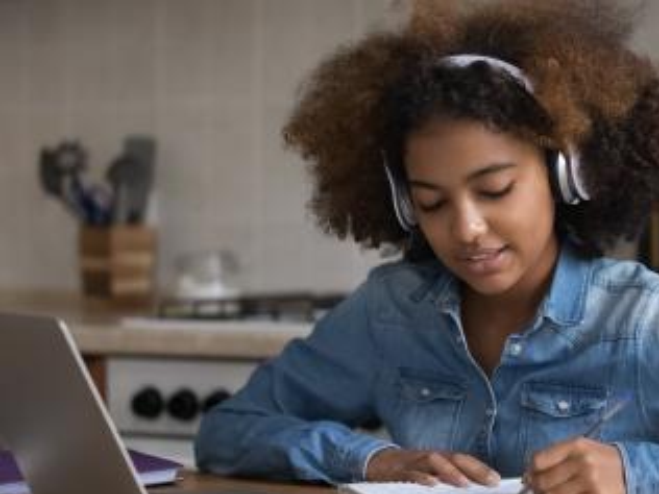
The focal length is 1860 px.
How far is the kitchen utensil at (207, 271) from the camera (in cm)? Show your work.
Edge pixels: (175, 272), (239, 272)
Real span ≈ 12.2 cm
Apparent span = 239 − 175 = 64 px
Depth = focal length × real span ÷ apparent span = 1860 × 12.2 ÷ 64 = 354.6 cm
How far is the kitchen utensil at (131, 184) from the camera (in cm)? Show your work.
Edge pixels: (133, 134), (126, 224)
Real span ≈ 17.5 cm
Apparent span = √((133 − 126)² + (224 − 134)²) = 90 px
Depth = focal length × real span ÷ apparent span = 1860 × 17.5 ÷ 90 = 361.7 cm
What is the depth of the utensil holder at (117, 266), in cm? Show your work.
Edge pixels: (79, 260), (156, 260)
Real span ≈ 15.0 cm
Apparent span = 156 − 79 = 77 px
Depth = focal length × real span ÷ apparent span = 1860 × 15.0 ÷ 77 = 362.3 cm
